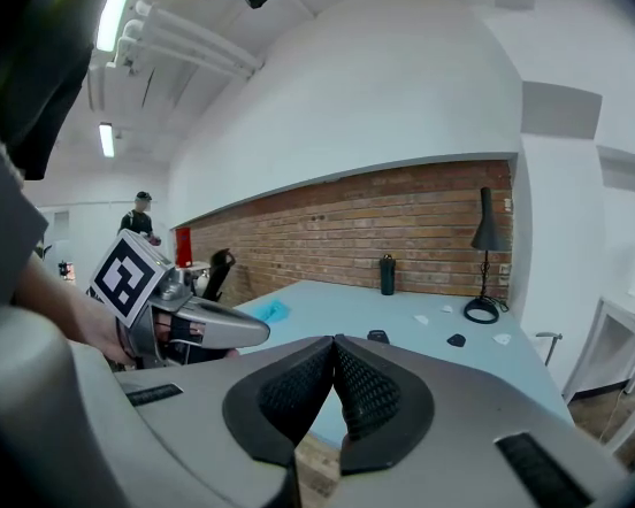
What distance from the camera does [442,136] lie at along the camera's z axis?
0.54 meters

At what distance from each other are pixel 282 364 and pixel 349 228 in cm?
98.9

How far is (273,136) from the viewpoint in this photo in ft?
3.71

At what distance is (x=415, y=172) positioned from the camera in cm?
75.0

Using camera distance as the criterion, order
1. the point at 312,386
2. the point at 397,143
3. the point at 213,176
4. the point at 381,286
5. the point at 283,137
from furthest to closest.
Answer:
the point at 213,176 > the point at 283,137 > the point at 381,286 > the point at 397,143 > the point at 312,386

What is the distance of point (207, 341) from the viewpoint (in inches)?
5.64

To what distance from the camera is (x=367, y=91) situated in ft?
2.26

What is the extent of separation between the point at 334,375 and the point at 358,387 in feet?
0.08

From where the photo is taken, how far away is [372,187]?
0.90 metres

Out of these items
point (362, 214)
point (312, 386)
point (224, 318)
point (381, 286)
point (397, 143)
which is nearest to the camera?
point (312, 386)

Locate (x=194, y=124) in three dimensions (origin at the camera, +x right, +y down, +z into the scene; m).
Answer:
(-2.180, -2.204, 2.282)

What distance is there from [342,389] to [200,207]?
8.619 feet

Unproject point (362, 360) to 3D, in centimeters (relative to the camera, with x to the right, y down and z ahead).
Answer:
(2.1, 5.2, 7.5)

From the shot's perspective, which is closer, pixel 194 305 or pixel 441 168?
pixel 194 305

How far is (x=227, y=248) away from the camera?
1.52 meters

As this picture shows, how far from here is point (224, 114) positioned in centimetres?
159.4

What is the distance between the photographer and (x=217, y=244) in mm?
2119

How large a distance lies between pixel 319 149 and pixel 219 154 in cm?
144.1

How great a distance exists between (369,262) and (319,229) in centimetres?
40.5

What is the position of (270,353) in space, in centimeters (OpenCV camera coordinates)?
(-2.5, 5.2, 8.4)

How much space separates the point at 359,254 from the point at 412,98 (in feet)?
2.87

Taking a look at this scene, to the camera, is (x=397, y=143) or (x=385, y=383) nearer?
(x=385, y=383)

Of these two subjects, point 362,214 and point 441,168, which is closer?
point 441,168
